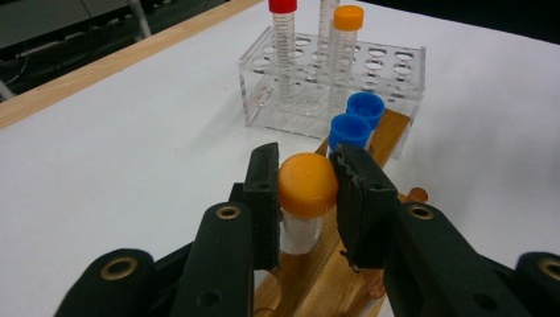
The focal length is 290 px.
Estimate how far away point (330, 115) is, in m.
0.26
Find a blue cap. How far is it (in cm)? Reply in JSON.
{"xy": [366, 106], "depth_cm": 12.9}
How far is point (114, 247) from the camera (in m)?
0.21
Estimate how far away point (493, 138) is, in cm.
28.2
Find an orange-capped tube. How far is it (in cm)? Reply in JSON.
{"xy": [308, 185], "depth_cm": 8.5}
